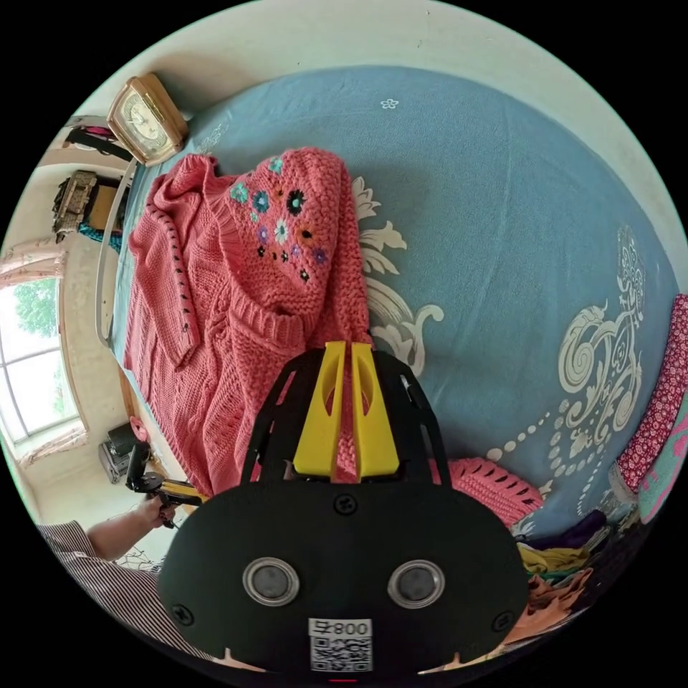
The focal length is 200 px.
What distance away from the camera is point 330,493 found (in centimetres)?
4.7

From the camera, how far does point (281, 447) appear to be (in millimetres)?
63

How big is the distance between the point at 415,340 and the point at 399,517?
141 millimetres

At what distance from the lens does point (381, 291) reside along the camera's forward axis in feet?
0.547

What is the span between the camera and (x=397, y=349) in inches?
6.89

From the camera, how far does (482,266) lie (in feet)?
0.417

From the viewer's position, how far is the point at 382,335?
7.02 inches

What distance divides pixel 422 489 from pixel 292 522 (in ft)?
0.122

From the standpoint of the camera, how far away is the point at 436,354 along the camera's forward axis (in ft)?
0.509

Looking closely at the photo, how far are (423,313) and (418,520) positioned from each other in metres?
0.141

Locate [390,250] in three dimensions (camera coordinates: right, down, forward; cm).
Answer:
(3.6, -8.2, 15.4)

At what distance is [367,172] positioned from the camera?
0.471ft

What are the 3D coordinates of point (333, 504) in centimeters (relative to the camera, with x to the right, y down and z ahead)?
(-0.4, 4.2, 4.5)

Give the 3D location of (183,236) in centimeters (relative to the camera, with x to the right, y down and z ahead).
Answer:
(-23.8, -16.2, 20.6)

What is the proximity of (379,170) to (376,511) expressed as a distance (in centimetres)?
22.7

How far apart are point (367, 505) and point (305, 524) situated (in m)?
0.017

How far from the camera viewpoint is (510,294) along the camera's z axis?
12.3 cm
